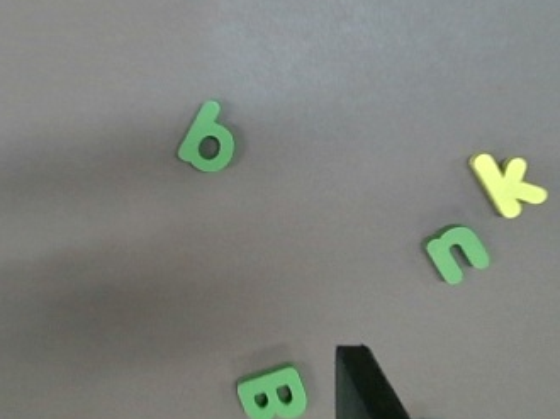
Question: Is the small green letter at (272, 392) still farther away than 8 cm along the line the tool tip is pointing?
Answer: yes

